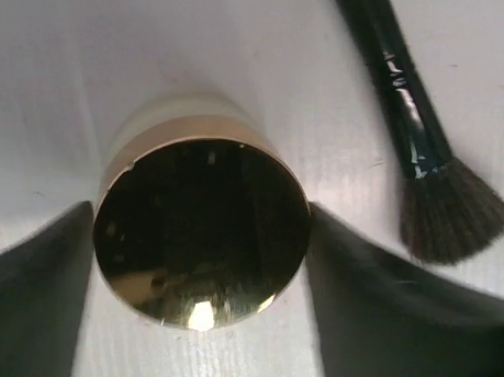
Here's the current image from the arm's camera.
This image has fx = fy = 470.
Prompt: Along the approach axis only, how far from the fingertips to the fluffy black brush @ (457,215) (centimeters)?
Response: 0.9 cm

Prompt: Left or right of the claw is the fluffy black brush @ (457,215)?
Response: right

